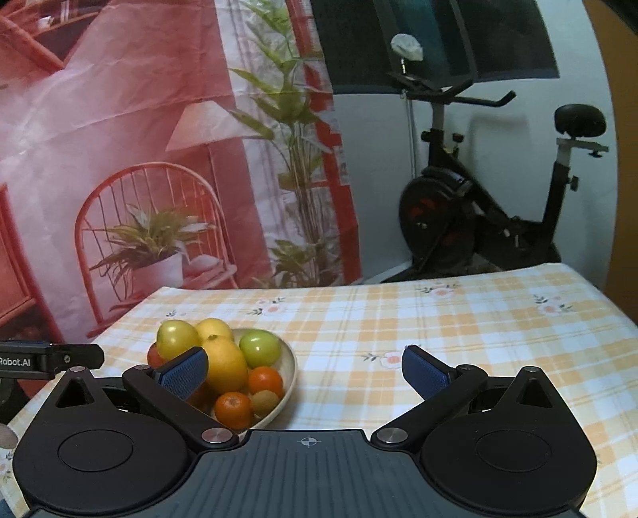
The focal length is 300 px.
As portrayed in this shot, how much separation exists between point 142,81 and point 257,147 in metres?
0.391

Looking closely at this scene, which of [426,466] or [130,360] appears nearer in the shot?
[426,466]

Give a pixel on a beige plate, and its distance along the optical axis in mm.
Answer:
[290,372], 305 mm

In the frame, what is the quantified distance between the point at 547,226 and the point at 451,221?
0.461m

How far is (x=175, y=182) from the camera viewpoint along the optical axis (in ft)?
2.226

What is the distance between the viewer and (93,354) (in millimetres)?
185

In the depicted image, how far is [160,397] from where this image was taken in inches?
2.74

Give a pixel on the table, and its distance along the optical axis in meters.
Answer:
(458, 326), 0.336 meters

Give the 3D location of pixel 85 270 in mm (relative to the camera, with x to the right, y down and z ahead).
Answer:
(-532, -19, 578)

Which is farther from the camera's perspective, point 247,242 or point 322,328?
point 247,242

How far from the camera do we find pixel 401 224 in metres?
1.493

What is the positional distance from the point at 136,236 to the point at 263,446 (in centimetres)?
73.2

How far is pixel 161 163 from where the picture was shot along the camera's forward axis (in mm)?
642

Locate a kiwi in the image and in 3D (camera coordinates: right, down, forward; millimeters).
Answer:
[263,401], at (-39, 114, 258)

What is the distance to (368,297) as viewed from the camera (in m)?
0.456

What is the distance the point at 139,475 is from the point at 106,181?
73.7 centimetres

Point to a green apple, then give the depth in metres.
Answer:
(175, 339), 0.272 metres

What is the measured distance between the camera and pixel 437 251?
1.343 m

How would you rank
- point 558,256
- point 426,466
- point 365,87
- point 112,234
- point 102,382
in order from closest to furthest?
point 426,466 < point 102,382 < point 112,234 < point 558,256 < point 365,87

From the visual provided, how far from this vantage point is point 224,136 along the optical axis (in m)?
0.730

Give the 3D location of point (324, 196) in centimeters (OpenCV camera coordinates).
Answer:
(6.4, -27.8, 98.5)
